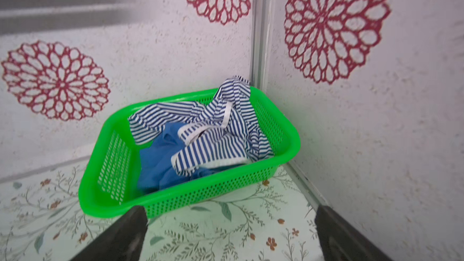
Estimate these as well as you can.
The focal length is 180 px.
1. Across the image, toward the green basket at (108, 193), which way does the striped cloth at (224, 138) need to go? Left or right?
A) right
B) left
B
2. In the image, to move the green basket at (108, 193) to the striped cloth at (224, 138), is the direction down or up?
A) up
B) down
A
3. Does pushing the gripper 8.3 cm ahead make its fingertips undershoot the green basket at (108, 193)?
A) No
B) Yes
B
